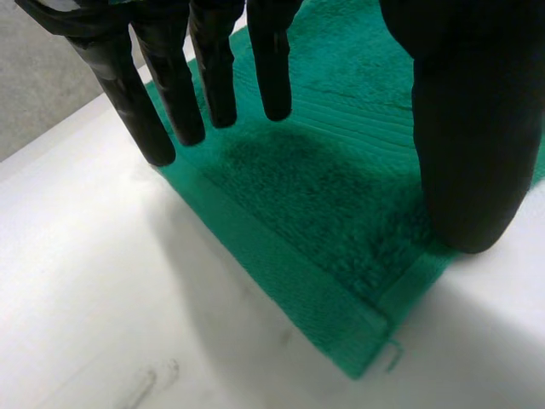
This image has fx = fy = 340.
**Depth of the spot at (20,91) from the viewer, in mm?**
511 mm

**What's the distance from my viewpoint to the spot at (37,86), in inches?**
20.4 in

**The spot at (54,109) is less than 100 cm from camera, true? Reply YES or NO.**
YES

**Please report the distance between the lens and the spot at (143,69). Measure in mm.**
563 mm

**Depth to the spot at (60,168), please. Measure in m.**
0.422 m

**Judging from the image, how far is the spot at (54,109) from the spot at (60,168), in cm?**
18.4 cm

